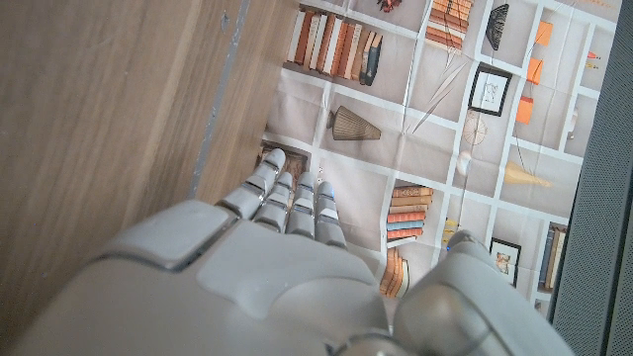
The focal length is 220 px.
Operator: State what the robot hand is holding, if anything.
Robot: The hand doesn't appear to be holding anything.
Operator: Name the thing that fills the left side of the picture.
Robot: It is a brown surface with a wood-grain look.
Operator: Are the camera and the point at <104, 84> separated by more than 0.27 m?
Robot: no
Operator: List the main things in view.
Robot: Robot hand, backdrop printed with shelves and books, wood-grain surface, dark grey panel
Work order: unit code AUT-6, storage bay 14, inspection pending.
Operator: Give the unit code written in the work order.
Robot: AUT-6
